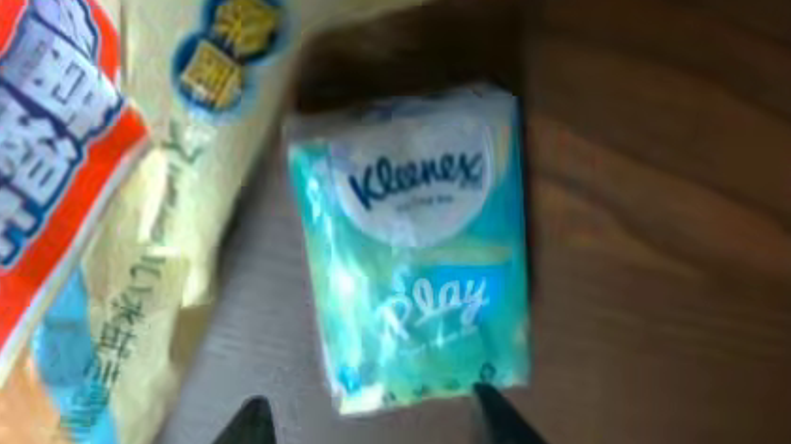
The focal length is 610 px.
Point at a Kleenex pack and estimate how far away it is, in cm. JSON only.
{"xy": [417, 269], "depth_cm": 13.9}
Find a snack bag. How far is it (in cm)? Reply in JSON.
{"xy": [6, 206], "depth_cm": 11.9}
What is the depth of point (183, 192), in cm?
12.3
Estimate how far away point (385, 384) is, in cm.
15.0
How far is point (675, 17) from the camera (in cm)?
15.1
